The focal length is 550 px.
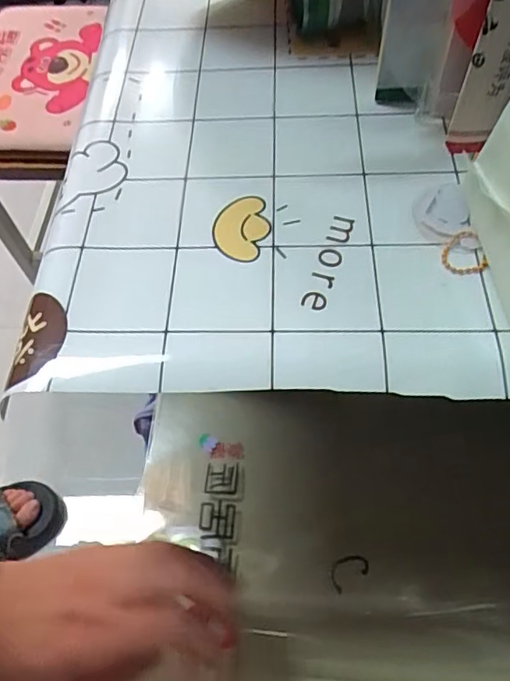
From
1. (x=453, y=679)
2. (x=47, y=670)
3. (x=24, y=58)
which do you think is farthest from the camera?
(x=24, y=58)

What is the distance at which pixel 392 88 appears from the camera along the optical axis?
316mm

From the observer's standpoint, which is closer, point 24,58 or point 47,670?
point 47,670

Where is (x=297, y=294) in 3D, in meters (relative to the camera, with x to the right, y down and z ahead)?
(0.020, -0.022, 0.256)

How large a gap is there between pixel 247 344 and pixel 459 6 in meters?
0.19

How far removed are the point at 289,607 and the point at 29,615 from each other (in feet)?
0.62

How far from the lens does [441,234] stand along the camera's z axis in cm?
27.0

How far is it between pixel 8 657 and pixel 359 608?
238mm

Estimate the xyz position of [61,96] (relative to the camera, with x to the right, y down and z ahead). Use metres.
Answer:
(-0.270, -0.340, 0.742)

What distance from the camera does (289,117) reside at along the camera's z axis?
1.050 ft

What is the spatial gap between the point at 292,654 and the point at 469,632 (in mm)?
129

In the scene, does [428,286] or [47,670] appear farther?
[47,670]

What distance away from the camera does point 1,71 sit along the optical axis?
78.2 cm

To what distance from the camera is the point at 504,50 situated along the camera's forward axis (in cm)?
21.2

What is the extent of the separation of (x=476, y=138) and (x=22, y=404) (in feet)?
4.04

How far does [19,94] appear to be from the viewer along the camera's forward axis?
752 millimetres

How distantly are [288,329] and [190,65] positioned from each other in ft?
0.68

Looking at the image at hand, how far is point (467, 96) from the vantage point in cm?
23.2

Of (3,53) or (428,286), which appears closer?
(428,286)

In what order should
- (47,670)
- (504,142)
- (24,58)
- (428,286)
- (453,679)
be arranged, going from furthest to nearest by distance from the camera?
(24,58) → (453,679) → (47,670) → (428,286) → (504,142)

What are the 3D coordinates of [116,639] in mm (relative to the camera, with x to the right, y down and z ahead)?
(-77, 164, 317)

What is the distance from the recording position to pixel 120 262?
0.28 metres

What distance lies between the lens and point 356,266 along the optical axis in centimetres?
26.5
